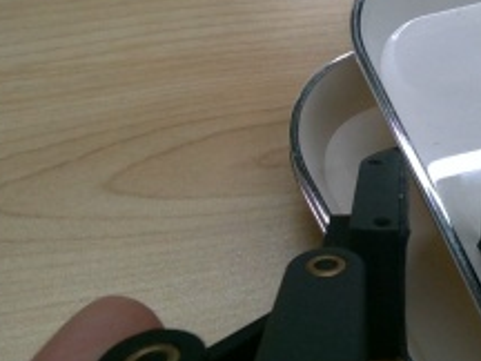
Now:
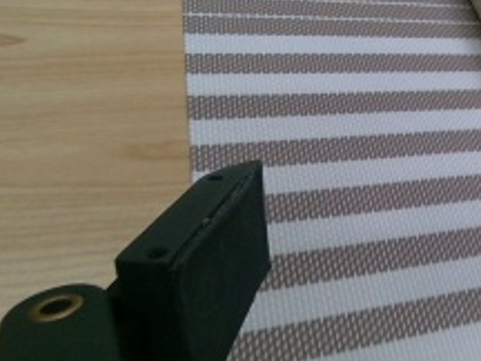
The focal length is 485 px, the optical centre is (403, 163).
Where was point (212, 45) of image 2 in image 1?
out of view
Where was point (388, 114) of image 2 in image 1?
out of view
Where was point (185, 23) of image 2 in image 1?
out of view
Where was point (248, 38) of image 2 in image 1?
out of view
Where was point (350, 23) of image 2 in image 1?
out of view
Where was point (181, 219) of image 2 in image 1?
on the gripper
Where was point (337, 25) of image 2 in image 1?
out of view
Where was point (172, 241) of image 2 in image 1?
on the gripper
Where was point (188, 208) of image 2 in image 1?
on the gripper
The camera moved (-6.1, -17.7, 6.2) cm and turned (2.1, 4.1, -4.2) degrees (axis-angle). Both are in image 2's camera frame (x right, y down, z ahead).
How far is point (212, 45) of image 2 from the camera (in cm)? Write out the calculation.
In image 1: out of view, so can't triangulate
Depth ≈ 19.9 cm
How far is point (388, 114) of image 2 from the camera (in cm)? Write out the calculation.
In image 1: out of view, so can't triangulate
Depth ≈ 20.4 cm
